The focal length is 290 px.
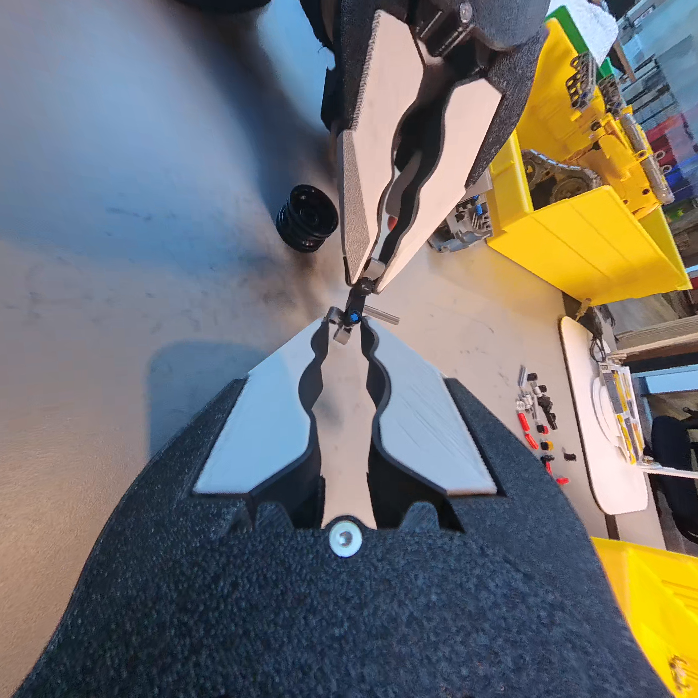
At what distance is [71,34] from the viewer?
133 mm

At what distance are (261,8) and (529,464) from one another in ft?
1.051

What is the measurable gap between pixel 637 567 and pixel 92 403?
1.130 ft

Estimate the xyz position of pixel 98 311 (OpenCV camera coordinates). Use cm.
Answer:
(-9.7, -1.4, 11.3)

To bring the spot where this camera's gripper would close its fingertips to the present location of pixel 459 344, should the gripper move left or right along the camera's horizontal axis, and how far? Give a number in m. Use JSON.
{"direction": "right", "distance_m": 0.090}

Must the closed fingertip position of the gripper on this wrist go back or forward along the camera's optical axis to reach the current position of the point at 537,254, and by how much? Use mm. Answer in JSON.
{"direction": "forward", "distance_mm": 167}

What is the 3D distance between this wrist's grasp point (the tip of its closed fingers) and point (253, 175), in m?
0.103

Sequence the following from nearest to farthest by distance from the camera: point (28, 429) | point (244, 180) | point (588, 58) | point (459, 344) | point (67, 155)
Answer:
point (28, 429) → point (67, 155) → point (244, 180) → point (459, 344) → point (588, 58)

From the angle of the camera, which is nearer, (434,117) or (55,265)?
(55,265)

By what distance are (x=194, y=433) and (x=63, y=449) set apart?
6.2cm

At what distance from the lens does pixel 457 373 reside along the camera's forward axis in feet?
0.753

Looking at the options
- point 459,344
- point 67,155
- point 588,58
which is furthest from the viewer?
point 588,58

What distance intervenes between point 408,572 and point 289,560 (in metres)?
0.020

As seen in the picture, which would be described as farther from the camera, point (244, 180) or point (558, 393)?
point (558, 393)

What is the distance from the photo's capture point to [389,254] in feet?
0.471

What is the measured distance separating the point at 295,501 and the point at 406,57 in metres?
0.164

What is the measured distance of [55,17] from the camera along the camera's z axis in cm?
13.1

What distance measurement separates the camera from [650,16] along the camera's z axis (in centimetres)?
387.5

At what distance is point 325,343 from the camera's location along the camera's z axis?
0.125 metres

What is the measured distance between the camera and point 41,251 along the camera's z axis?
0.108 metres

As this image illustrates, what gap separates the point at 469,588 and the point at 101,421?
0.124 meters

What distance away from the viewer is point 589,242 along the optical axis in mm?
291

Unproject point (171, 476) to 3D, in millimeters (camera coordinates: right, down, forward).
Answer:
(-40, 28, 65)

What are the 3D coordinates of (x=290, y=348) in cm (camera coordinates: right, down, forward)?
(-2.2, 0.0, 10.9)

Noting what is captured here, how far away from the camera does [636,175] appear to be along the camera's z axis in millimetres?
288

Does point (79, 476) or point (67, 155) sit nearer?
point (79, 476)

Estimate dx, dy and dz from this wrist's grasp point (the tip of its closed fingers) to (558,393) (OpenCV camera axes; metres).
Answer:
(0.229, 0.063, 0.166)
